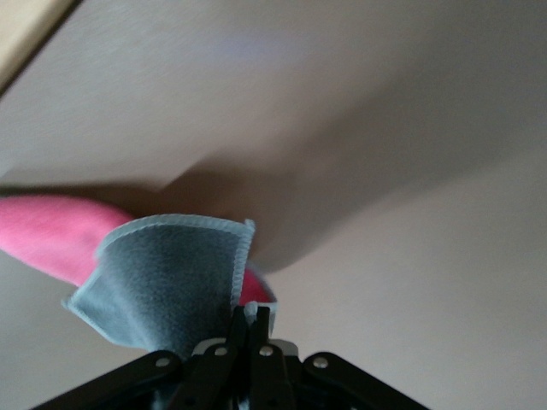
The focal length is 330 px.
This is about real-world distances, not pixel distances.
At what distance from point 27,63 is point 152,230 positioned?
0.11 meters

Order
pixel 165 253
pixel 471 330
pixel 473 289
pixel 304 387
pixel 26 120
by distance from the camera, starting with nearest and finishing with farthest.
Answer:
1. pixel 304 387
2. pixel 165 253
3. pixel 26 120
4. pixel 473 289
5. pixel 471 330

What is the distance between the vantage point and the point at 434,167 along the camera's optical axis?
7.81 inches

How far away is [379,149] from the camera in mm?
192

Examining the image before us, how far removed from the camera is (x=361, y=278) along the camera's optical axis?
9.80 inches

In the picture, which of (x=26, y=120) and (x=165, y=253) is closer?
(x=165, y=253)

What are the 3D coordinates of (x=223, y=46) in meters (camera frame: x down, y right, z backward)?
(-0.079, -0.026, -0.162)

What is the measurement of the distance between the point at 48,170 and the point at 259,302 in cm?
15.1

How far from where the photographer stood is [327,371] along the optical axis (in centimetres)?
10.4

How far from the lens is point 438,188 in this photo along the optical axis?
0.676 feet

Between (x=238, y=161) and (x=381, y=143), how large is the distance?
0.08m

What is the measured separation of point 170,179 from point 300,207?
83 mm

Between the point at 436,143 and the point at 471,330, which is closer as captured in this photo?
the point at 436,143

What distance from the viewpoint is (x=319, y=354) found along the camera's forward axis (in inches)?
4.53

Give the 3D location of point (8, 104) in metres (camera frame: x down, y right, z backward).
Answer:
(-0.055, -0.144, -0.177)

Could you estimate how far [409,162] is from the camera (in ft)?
0.64

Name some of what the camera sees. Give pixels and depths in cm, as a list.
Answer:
- grey fabric [167,286]: 15.1 cm

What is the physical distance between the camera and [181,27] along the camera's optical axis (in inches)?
6.19
